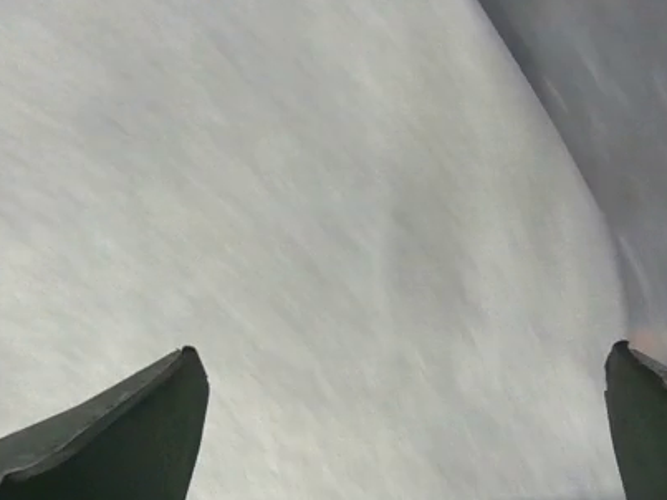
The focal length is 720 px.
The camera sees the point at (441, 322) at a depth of 26 cm.
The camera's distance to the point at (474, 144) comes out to 24 cm.
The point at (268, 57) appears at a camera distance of 24 cm.
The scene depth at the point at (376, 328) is 26 cm.
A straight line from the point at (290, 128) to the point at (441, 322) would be 9 cm long.
